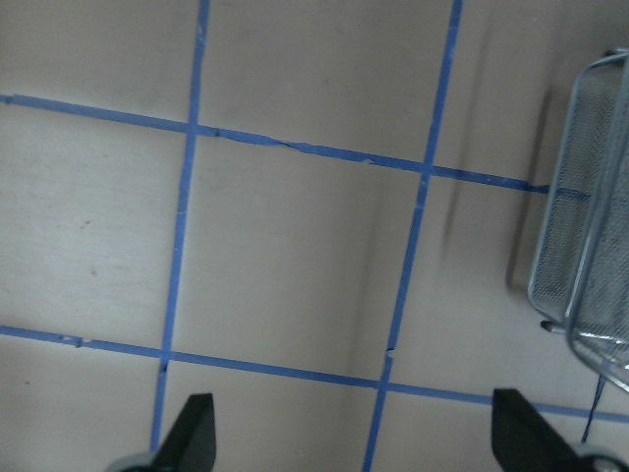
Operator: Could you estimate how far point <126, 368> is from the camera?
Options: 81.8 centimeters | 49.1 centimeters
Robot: 49.1 centimeters
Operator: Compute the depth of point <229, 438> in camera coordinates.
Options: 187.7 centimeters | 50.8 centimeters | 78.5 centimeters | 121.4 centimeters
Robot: 50.8 centimeters
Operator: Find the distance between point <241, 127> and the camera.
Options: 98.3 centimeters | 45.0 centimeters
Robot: 45.0 centimeters
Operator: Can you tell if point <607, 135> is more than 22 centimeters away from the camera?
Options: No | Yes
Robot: Yes
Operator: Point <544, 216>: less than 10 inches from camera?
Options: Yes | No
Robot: No
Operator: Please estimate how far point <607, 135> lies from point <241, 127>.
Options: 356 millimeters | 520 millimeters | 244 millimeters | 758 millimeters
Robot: 356 millimeters
